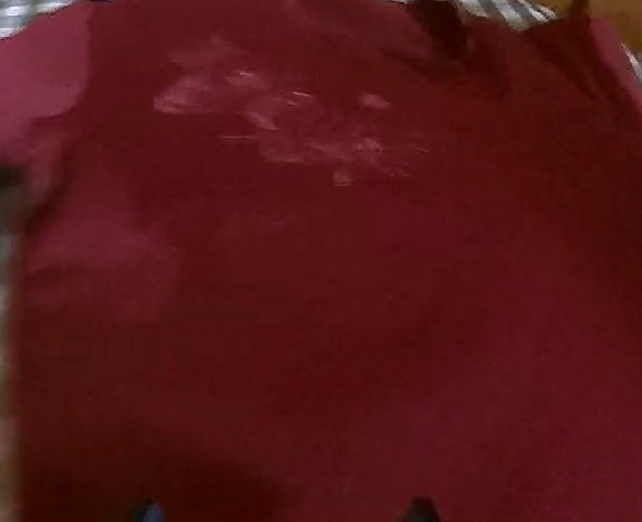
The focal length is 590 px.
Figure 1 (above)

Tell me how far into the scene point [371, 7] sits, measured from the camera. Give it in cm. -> 38.5 cm, roughly.
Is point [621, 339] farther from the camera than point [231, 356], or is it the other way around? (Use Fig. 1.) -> I'd go with point [621, 339].
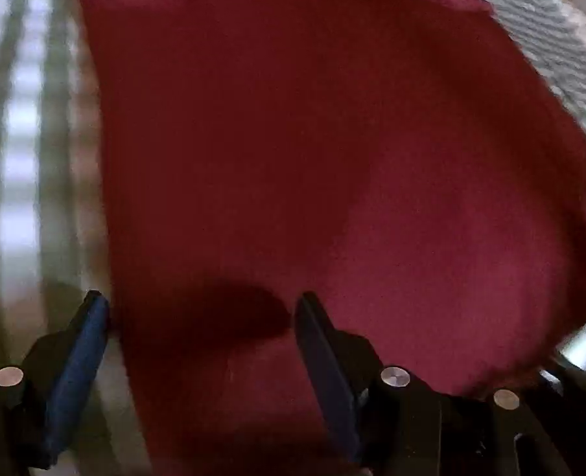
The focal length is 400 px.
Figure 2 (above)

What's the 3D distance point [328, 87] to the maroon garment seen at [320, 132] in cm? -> Roughly 3.4 cm in a straight line.
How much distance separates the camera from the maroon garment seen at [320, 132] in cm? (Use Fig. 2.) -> 17.8 cm, roughly.
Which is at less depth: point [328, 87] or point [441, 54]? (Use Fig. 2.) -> Point [328, 87] sits closer.
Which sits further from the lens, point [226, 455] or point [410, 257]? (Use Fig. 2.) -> Point [410, 257] is further.
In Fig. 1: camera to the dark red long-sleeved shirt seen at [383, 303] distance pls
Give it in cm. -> 20.0 cm or so.
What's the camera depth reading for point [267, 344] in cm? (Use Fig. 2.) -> 12.7 cm, roughly.
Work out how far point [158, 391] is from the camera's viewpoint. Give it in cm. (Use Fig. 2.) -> It's 11.1 cm away.
